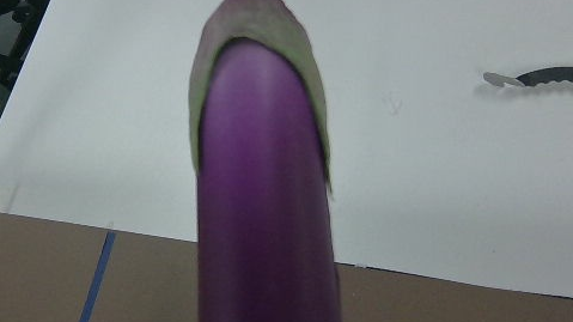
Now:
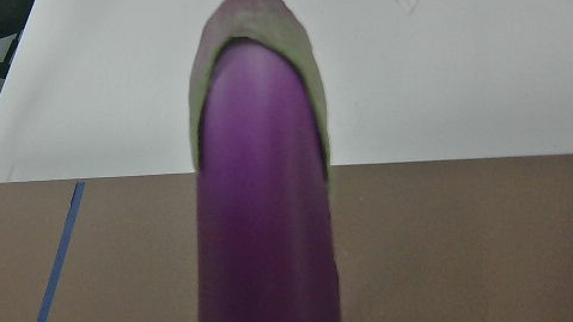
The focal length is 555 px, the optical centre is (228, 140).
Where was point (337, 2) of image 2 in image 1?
[334, 90]
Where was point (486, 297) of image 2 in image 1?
out of view
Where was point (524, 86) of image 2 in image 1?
[477, 197]
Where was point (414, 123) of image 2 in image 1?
[390, 211]
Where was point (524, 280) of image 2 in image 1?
out of view
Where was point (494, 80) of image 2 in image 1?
[455, 187]
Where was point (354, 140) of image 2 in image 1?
[340, 216]
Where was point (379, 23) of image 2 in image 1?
[368, 117]
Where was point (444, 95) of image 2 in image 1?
[415, 191]
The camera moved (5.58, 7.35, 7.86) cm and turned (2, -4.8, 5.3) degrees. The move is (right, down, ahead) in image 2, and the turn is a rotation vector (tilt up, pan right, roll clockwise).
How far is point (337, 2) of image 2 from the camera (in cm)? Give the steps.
Same point in image 1: (334, 90)
Lens distortion: small
Corrected for the turn = (334, 90) rotated by (-2, 4.8, -5.3) degrees = (378, 97)
Parallax in y = 97 - 2 = 95 px
Pixels from centre = 97 - 140 = -43 px
Depth = (focal length * move down - pixels from centre * move ahead) / parallax = (555 * 7.35 - (-43) * 7.86) / 95 = (4079.25 - (-337.98)) / 95 = 4417.23 / 95 = 46.5 cm
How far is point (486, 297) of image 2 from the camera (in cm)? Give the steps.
Same point in image 1: out of view, so can't triangulate
Estimated depth: about 21.8 cm
